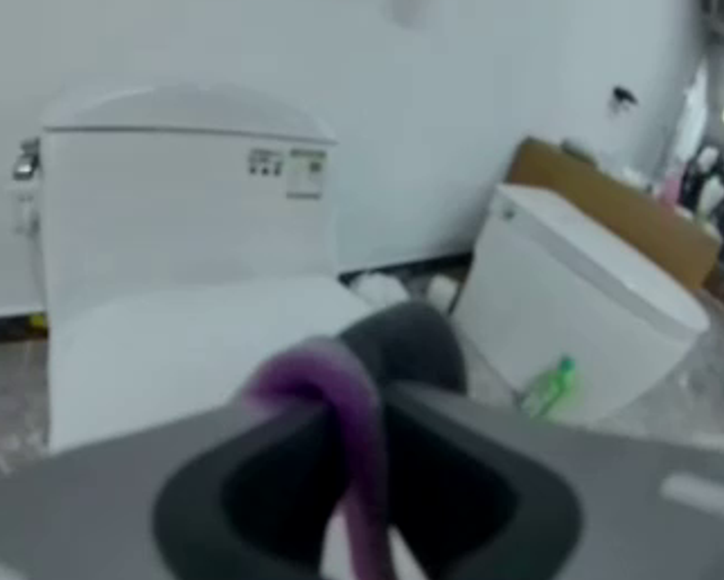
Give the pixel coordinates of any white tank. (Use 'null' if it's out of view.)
(183, 195)
